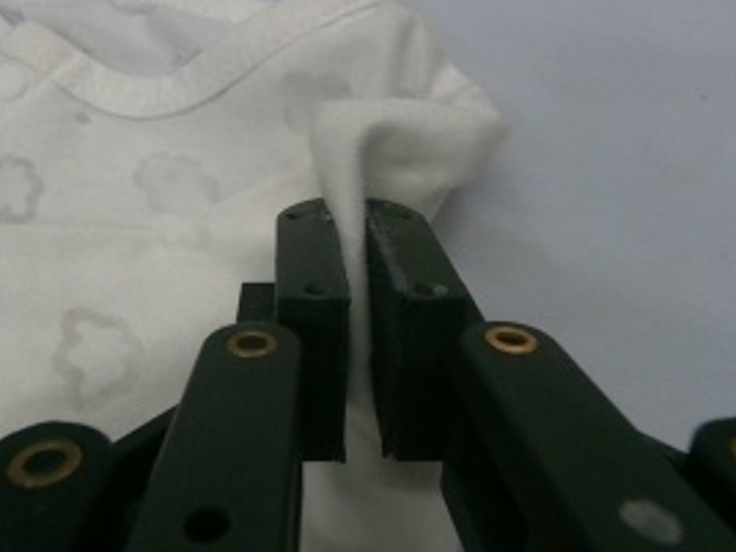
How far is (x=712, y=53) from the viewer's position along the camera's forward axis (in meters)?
0.133

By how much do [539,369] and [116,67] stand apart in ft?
0.368

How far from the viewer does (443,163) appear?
3.99 inches

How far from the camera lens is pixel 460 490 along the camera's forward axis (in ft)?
0.258

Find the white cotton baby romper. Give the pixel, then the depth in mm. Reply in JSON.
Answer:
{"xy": [133, 254], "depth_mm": 95}

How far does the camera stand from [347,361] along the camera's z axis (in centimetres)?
8.9

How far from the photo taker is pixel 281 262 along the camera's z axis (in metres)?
0.086

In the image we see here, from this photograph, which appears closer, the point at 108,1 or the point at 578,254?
the point at 578,254

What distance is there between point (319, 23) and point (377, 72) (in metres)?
0.013

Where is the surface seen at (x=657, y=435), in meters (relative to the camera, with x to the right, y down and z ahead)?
(0.045, 0.025, 0.100)

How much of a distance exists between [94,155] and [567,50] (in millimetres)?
104

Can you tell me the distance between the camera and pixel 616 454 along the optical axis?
2.33 inches

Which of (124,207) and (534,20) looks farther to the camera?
(534,20)

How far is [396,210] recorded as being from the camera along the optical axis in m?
0.098

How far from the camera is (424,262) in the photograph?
8.5 centimetres

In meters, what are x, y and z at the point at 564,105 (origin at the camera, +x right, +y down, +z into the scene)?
(0.040, -0.035, 0.127)

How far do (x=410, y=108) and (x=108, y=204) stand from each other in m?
0.062

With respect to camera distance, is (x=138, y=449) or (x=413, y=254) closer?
(x=138, y=449)
